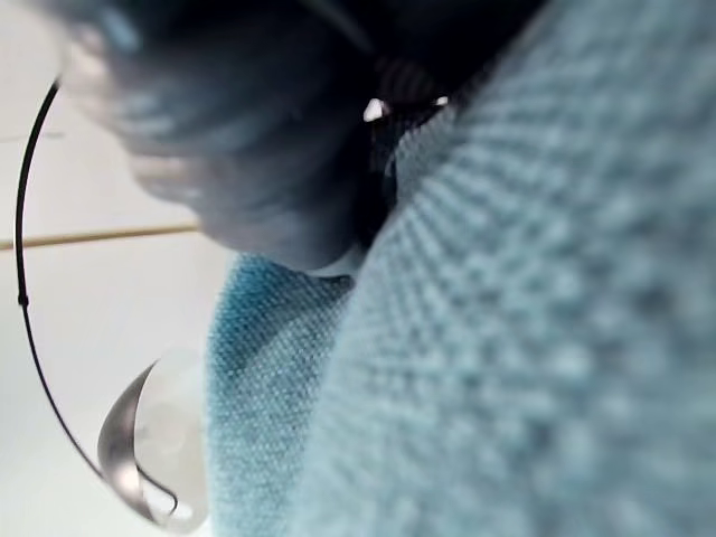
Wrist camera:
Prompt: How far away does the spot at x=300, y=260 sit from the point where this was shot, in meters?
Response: Roughly 0.076 meters.

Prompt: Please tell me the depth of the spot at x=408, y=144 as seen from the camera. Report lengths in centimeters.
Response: Roughly 8.0 centimeters.

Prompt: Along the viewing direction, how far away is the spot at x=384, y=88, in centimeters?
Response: Roughly 6.9 centimeters.

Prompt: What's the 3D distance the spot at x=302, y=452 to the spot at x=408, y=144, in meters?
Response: Roughly 0.084 meters.

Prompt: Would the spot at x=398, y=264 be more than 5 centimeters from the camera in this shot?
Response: Yes.

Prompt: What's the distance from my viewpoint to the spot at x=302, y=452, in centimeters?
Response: Roughly 9.2 centimeters.

